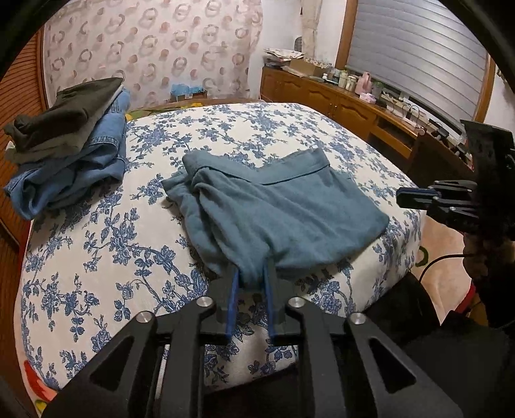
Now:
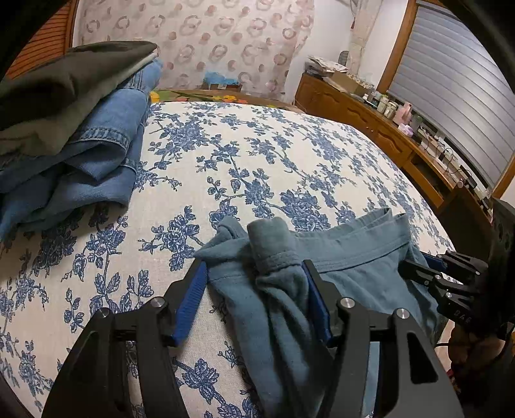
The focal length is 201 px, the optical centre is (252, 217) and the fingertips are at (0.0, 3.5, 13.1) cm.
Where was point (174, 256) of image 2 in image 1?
[151, 198]
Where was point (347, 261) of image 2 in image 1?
[263, 183]
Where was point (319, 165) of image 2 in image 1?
[254, 135]
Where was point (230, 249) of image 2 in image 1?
[179, 177]
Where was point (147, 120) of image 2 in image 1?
[126, 133]
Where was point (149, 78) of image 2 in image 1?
[122, 104]
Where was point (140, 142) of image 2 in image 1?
[124, 147]
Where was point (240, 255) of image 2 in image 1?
[185, 178]
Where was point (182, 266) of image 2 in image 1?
[156, 201]
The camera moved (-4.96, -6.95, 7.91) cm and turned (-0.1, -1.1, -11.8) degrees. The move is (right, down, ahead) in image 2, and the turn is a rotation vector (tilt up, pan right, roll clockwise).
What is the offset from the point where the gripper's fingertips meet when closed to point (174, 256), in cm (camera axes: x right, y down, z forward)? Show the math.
Same point in image 1: (151, 198)
Lens distortion: too large to triangulate
Depth ≈ 12.4 cm
Right of the camera ≈ -5.1 cm
Down from the camera ≈ 2.6 cm
From the fingertips = (right, down, depth) - fingertips = (-5.1, 2.6, 12.4) - (0.0, 3.5, 13.1) = (-5.1, -0.9, -0.7) cm
If I closed now, would that point be between the fingertips? no
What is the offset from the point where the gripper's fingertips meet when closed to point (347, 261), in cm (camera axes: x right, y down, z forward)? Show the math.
Same point in image 1: (263, 183)
Lens distortion: too large to triangulate
Depth ≈ 14.3 cm
Right of the camera ≈ 7.4 cm
Down from the camera ≈ 3.5 cm
From the fingertips = (right, down, depth) - fingertips = (7.4, 3.5, 14.3) - (0.0, 3.5, 13.1) = (7.4, 0.0, 1.2) cm
If I closed now, would that point be between the fingertips? no
